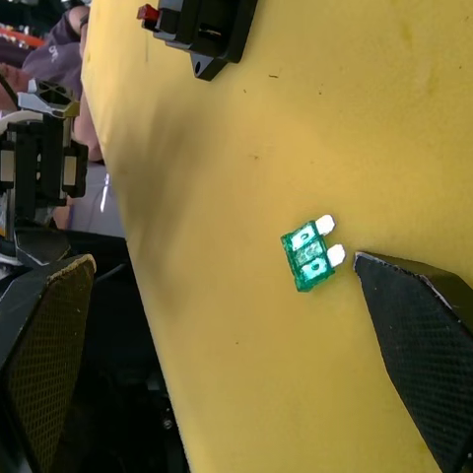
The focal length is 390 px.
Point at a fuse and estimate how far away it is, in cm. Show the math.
Pixel: (312, 261)
Edges: (304, 224), (324, 280)
Size in the image = sqrt((324 - 304)^2 + (280 - 224)^2) = 59 px
Real size: about 1.8 cm
Distance = focal length * real size / size in the image = 390 * 1.8 / 59 = 11.9 cm
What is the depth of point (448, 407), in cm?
6.6
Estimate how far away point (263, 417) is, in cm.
12.7
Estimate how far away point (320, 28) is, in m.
0.120
